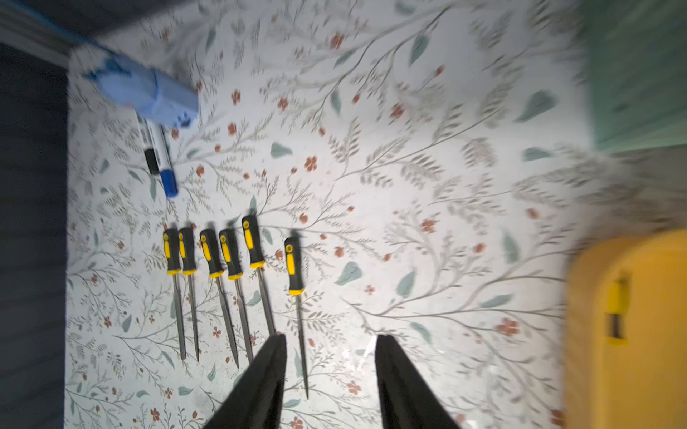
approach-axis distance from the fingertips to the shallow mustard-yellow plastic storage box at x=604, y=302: 4.4 cm
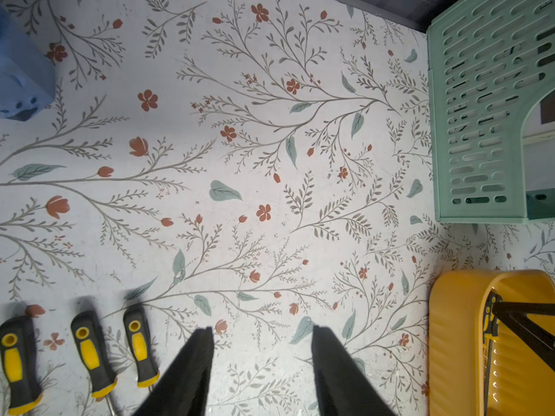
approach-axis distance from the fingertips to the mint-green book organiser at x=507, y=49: 22.6 cm
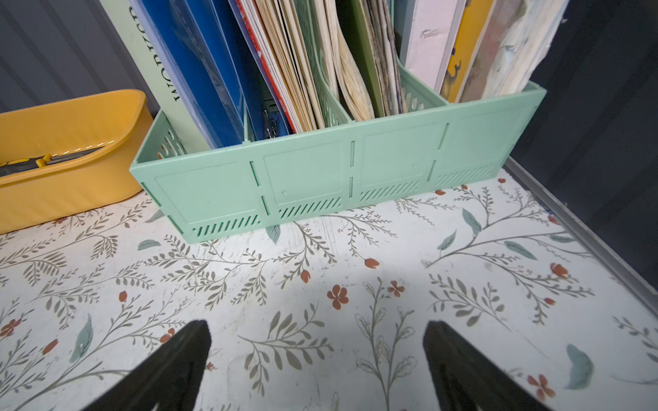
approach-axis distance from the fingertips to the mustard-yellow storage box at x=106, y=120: 30.2 cm
